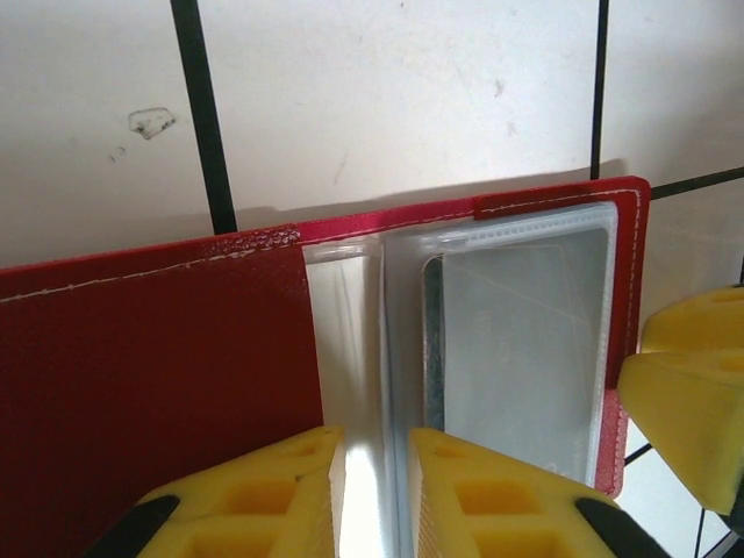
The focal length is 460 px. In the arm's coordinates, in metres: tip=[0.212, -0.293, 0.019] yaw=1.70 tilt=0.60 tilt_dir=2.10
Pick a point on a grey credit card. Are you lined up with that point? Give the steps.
Grey credit card: at (433, 348)
Spot straight below the gripper: (359, 433)
Gap right in the image ≈ 0.015 m
Gap up in the image ≈ 0.018 m
Image right, in the arm's axes = (cos(yaw), sin(yaw)) = (cos(1.70), sin(1.70)) = (-0.129, 0.992)
Image up, in the arm's axes = (-sin(yaw), cos(yaw)) = (-0.992, -0.129)
Move = gap right × image right + gap up × image up = 0.015 × (-0.129, 0.992) + 0.018 × (-0.992, -0.129) = (-0.020, 0.013) m
Target = tip + move = (0.212, -0.293) + (-0.020, 0.013) = (0.192, -0.280) m
Distance to move = √((-0.020)² + 0.013²) = 0.024 m
Lined up (within 0.02 m)? 0.024 ≥ 0.02, so no
